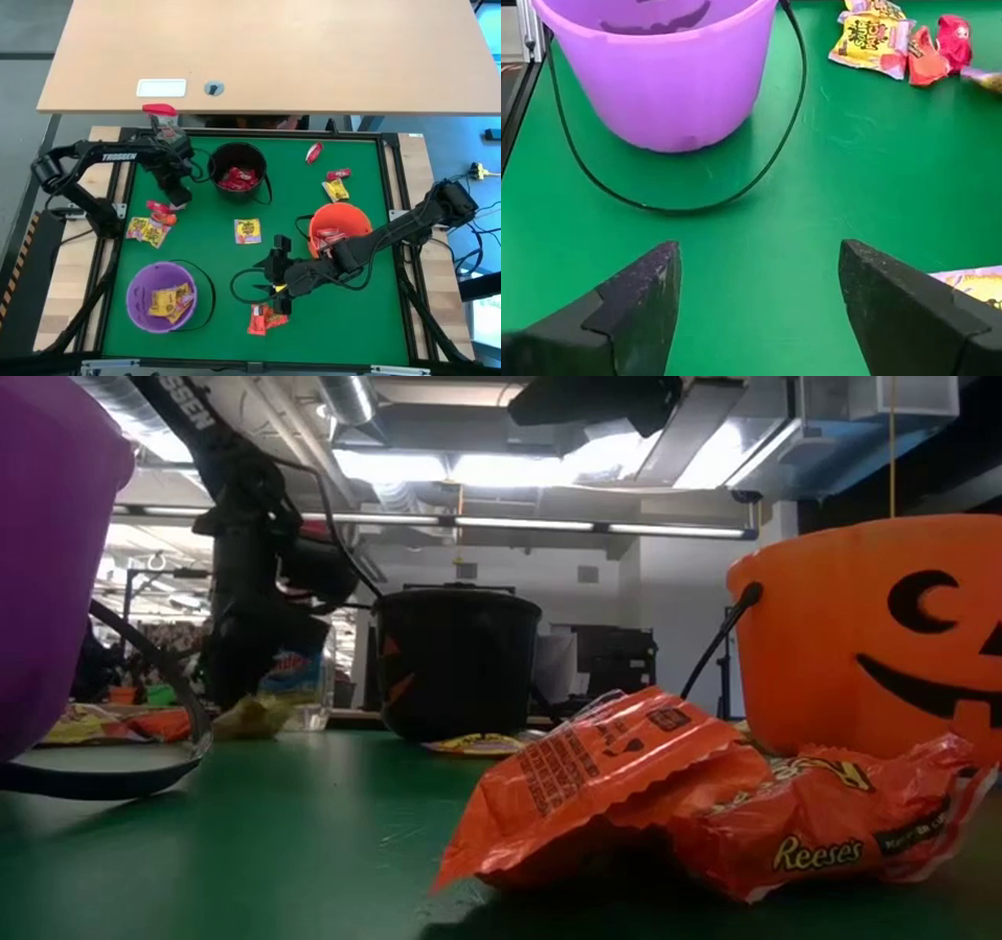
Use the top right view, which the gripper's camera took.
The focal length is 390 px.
<question>I need to know which of the point at (633, 266) and the point at (845, 5) is farther from the camera.
[1] the point at (633, 266)
[2] the point at (845, 5)</question>
<answer>[2] the point at (845, 5)</answer>
<question>which one is more distant the point at (854, 319) or the point at (840, 143)
[1] the point at (854, 319)
[2] the point at (840, 143)</question>
<answer>[2] the point at (840, 143)</answer>
<question>Give me the range from the camera to the point at (805, 163).
[1] 18.1cm
[2] 64.7cm
[3] 122.2cm
[4] 34.2cm</question>
<answer>[4] 34.2cm</answer>
<question>How far off is the point at (572, 103) from whoever took this picture?
[1] 22.4cm
[2] 37.0cm</question>
<answer>[2] 37.0cm</answer>
<question>Can you measure the point at (840, 143) to the point at (633, 266)?
[1] 16.5cm
[2] 29.6cm</question>
<answer>[2] 29.6cm</answer>
<question>distance the point at (805, 163) and the point at (885, 204)
[1] 13.1cm
[2] 7.2cm</question>
<answer>[2] 7.2cm</answer>
<question>Range to the point at (885, 204)?
[1] 15.1cm
[2] 32.2cm
[3] 69.0cm</question>
<answer>[2] 32.2cm</answer>
